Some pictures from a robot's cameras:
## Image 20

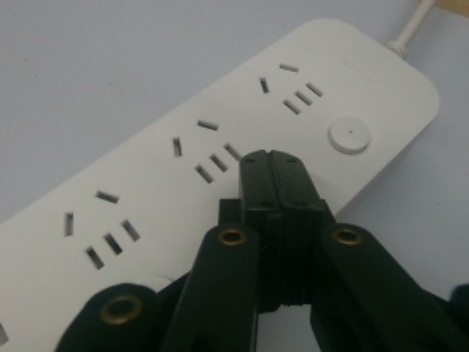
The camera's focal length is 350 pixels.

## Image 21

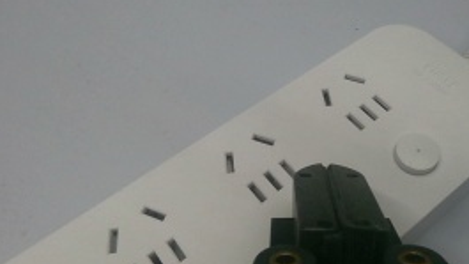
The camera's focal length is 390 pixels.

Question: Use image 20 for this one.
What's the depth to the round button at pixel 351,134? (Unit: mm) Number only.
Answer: 122

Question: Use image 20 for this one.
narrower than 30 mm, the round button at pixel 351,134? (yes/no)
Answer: yes

